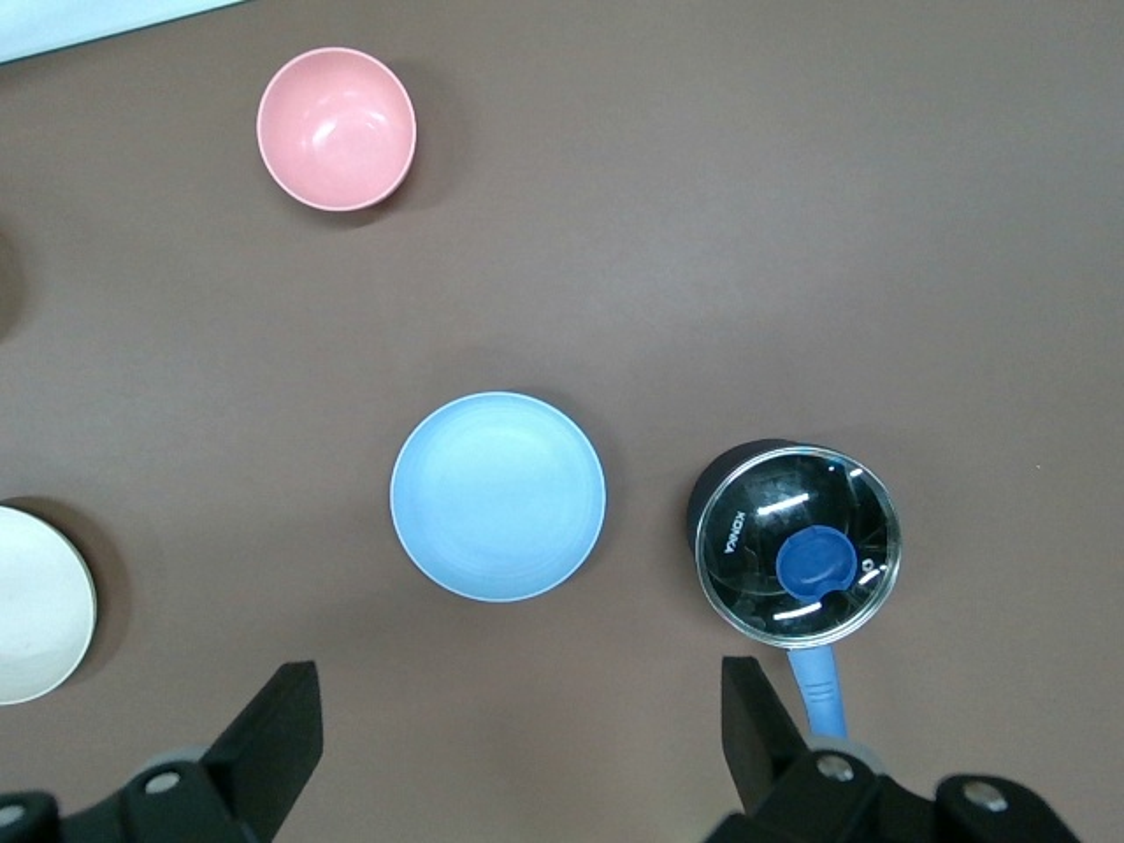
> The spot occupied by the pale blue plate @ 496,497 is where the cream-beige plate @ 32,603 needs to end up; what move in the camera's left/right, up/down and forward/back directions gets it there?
Right: 0.444 meters; up: 0.101 meters; forward: 0.007 meters.
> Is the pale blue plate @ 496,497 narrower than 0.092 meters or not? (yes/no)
No.
